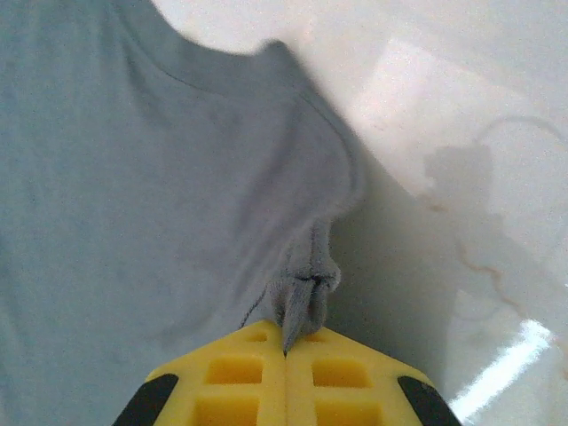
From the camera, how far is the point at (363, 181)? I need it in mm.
183 mm
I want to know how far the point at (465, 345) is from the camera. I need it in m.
0.171 m
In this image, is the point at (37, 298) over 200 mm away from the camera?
Yes
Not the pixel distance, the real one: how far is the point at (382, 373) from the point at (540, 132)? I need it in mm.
139 mm
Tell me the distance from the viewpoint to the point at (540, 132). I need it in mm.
148 mm
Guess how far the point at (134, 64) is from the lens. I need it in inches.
9.5 in
